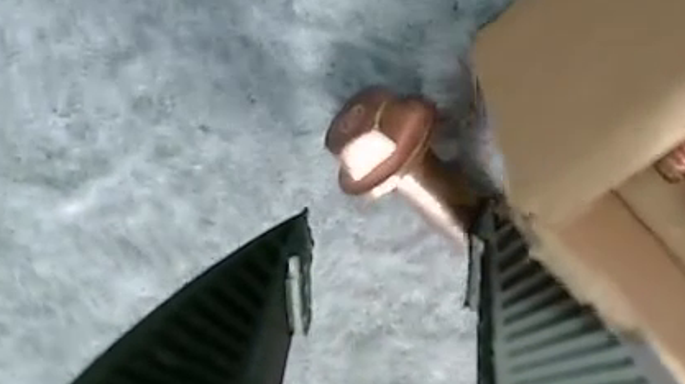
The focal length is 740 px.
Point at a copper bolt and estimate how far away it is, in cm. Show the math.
Pixel: (380, 135)
Edges: (332, 123), (465, 180)
Size in the image = √((465 - 332)² + (180 - 123)²) = 145 px
Actual size ≈ 2.8 cm
Depth = focal length × actual size / size in the image = 740 × 2.8 / 145 = 14.3 cm
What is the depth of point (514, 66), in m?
0.115
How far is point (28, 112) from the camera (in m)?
0.140
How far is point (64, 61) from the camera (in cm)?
13.5
